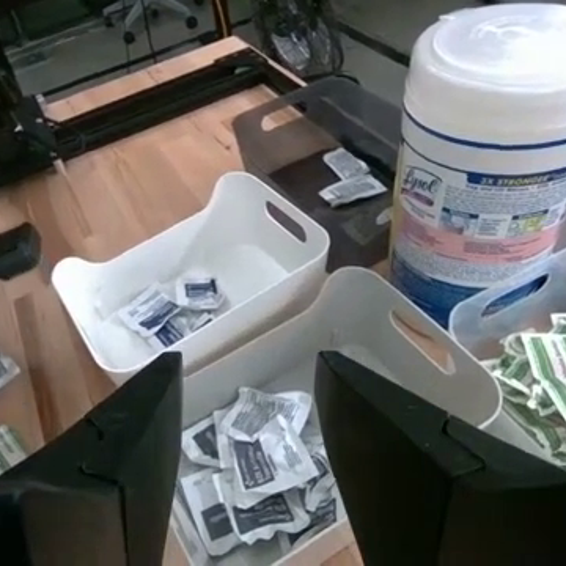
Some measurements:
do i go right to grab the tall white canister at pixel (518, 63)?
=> Yep
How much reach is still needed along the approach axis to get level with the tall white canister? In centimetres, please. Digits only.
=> 18.4
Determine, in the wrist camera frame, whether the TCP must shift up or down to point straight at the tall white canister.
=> up
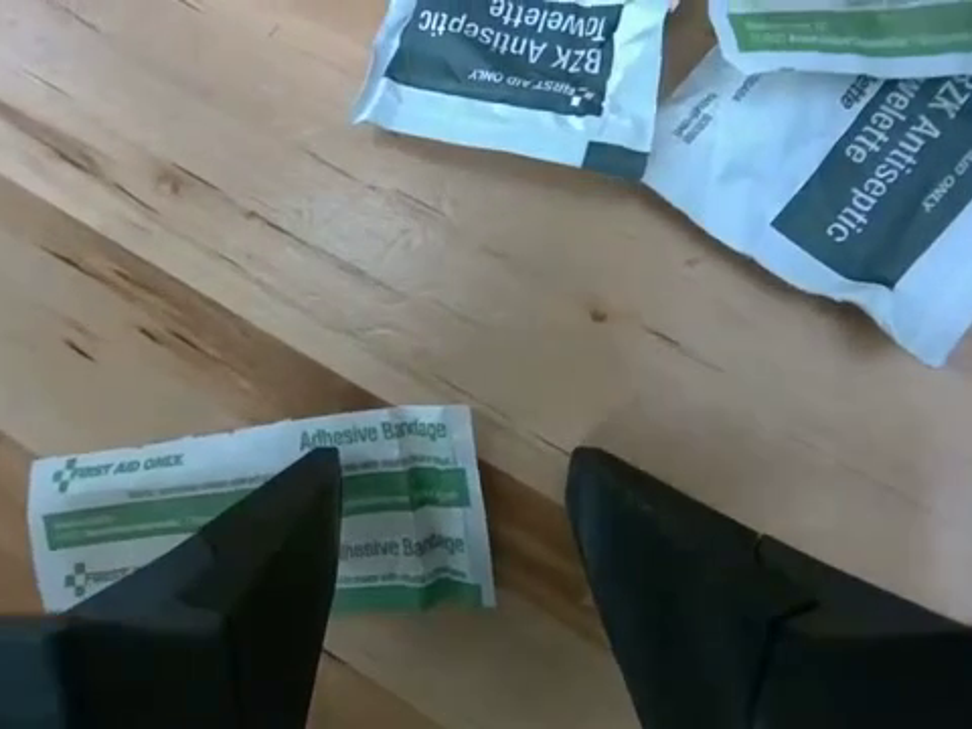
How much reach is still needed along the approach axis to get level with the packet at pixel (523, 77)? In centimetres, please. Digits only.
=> 0.9
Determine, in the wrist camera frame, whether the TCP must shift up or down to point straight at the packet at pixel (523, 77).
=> up
